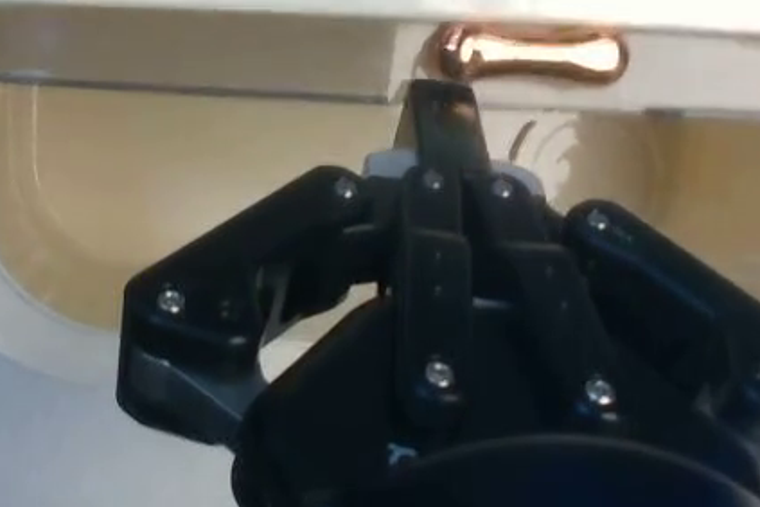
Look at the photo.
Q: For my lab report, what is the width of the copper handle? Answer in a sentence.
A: Measured across, the copper handle comes to 1.1 centimeters.
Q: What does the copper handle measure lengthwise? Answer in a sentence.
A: Tip to tip, the copper handle measures about 4.5 centimeters.
